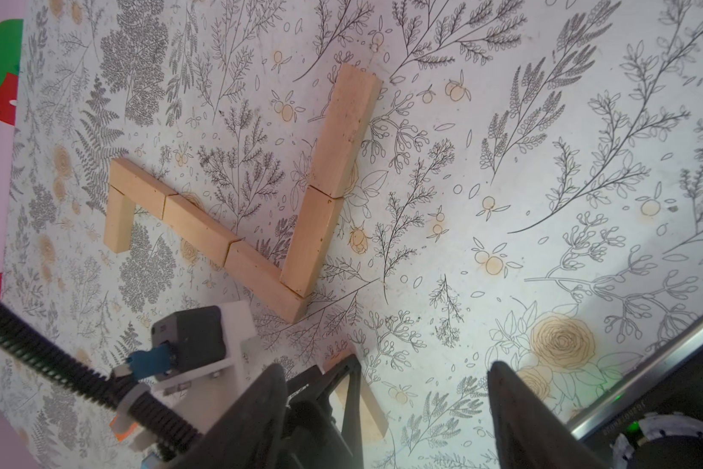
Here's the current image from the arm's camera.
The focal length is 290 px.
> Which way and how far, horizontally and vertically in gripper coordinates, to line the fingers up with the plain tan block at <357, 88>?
You'd move 2.2 cm left and 7.4 cm up.
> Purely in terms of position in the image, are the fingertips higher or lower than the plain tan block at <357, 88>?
The fingertips are lower in the image.
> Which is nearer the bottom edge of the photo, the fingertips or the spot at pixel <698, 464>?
The spot at pixel <698, 464> is nearer the bottom of the photo than the fingertips.
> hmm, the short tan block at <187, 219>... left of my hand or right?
Left, judging by the image.
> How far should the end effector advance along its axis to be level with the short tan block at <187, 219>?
The short tan block at <187, 219>: 19.6 cm.
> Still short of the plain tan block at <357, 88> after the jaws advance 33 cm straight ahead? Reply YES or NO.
NO
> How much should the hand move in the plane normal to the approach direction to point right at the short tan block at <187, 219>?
Move 20.3 cm left and 4.2 cm down.
